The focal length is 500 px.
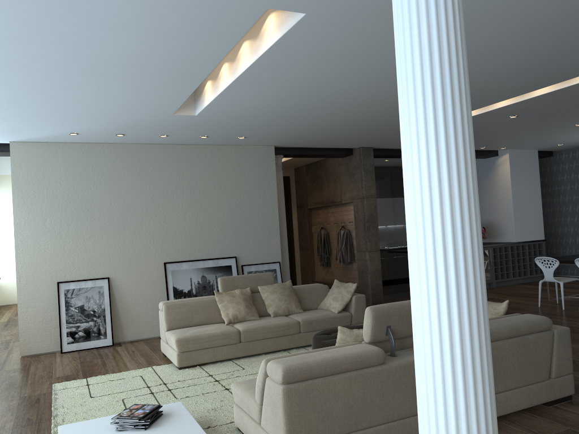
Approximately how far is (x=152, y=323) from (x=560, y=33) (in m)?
6.42

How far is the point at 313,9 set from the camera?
341cm

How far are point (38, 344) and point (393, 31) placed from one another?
20.4ft

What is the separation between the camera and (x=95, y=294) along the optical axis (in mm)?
7307

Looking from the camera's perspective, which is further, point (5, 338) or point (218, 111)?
point (5, 338)

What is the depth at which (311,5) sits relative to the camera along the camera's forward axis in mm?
3339

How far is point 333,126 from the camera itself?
736 cm

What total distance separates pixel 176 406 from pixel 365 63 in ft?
11.1

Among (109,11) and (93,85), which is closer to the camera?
(109,11)

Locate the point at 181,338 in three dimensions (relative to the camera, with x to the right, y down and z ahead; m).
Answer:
(-1.22, 1.38, 5.67)

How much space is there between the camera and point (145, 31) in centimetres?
360

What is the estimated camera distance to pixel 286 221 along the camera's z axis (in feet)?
39.5

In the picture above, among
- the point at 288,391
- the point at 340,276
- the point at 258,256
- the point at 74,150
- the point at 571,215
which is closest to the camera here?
the point at 288,391

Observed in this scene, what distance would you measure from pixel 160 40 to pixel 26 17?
900 mm

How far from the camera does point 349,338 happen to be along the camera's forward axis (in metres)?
3.61

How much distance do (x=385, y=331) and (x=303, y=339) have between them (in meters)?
2.92

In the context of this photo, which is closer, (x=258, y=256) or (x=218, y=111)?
(x=218, y=111)

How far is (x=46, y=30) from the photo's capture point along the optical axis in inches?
137

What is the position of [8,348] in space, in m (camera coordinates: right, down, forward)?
(-4.23, 1.99, 7.54)

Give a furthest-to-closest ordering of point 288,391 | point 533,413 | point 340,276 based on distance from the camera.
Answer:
point 340,276, point 533,413, point 288,391

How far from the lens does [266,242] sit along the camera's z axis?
854 centimetres

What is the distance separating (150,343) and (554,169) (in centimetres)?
1015

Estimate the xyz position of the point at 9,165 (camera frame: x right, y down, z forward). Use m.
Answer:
(-7.57, -1.38, 13.55)
